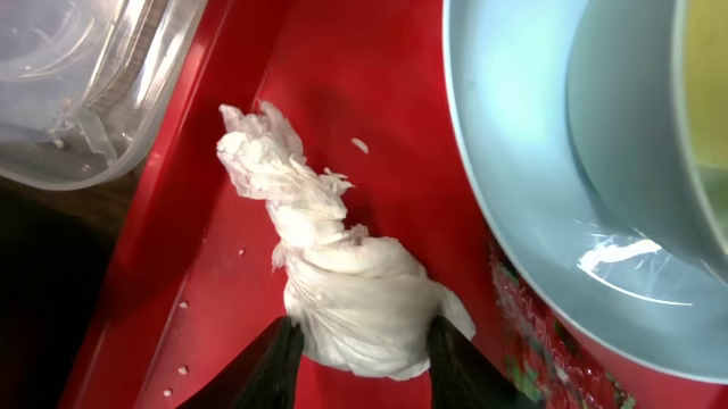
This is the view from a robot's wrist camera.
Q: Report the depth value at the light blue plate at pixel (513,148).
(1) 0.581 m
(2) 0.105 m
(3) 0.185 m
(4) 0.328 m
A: 2
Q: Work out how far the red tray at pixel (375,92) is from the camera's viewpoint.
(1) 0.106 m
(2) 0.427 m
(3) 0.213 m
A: 1
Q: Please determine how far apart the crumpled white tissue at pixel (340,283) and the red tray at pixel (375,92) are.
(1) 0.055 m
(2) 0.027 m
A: 1
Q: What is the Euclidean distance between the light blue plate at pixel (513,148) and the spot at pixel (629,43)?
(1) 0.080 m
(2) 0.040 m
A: 2
